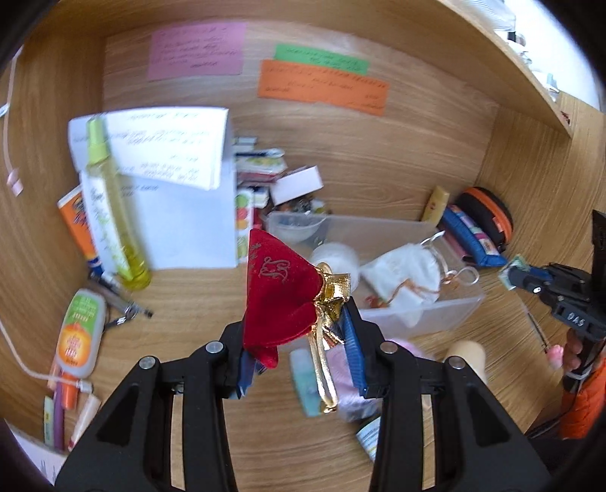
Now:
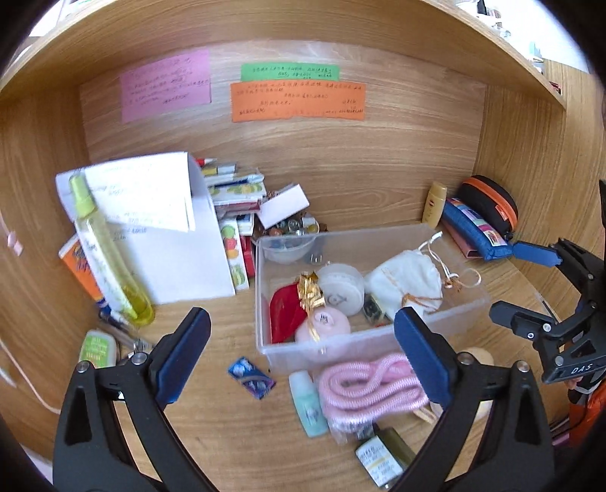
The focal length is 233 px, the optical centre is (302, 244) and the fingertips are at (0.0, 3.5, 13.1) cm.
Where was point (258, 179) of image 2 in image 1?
[277, 154]
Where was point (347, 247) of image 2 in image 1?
[352, 234]
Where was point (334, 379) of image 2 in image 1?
[338, 358]
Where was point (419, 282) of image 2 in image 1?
[419, 273]
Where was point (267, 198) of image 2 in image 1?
[282, 175]
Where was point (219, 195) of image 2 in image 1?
[238, 163]
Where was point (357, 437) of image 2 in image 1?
[362, 417]
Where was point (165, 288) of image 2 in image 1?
[165, 253]
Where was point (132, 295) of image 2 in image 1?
[130, 256]
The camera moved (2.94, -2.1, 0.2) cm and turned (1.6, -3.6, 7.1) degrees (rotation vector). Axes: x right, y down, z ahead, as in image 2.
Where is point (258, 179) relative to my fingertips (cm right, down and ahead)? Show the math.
Same point in image 1: (277, 154)
Lens distortion: small
Without the rotation = (277, 154) rotated by (-1.6, 3.6, -7.1) degrees = (282, 165)
Parallax in x = 282 - 258 = 24 px
Pixels from centre = 282 - 302 = -20 px
Depth = (focal length * move right - pixels from centre * move ahead) / parallax = (233 * 2.94 - (-20) * 0.2) / 24 = (685.02 - (-4)) / 24 = 689.02 / 24 = 28.7 cm
Right of the camera ≈ -5.7 cm
Down from the camera ≈ -8.4 cm
From the fingertips = (right, down, depth) - fingertips = (-5.7, -8.4, 28.7) - (0.0, 3.5, 13.1) = (-5.7, -11.9, 15.6) cm
Between the fingers? no
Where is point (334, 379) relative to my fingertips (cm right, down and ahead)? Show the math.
Same point in image 1: (338, 358)
Lens distortion: large, but it mostly cancels out here
Without the rotation = (338, 358) rotated by (-1.6, 3.6, -7.1) degrees = (368, 361)
Parallax in x = 368 - 334 = 34 px
Pixels from centre = 368 - 302 = 66 px
Depth = (focal length * move right - pixels from centre * move ahead) / parallax = (233 * 2.94 - 66 * 0.2) / 34 = (685.02 - 13.2) / 34 = 671.82 / 34 = 19.8 cm
Right of the camera ≈ 3.1 cm
Down from the camera ≈ 13.1 cm
From the fingertips = (right, down, depth) - fingertips = (3.1, 13.1, 19.8) - (0.0, 3.5, 13.1) = (3.1, 9.6, 6.7) cm
Between the fingers? no
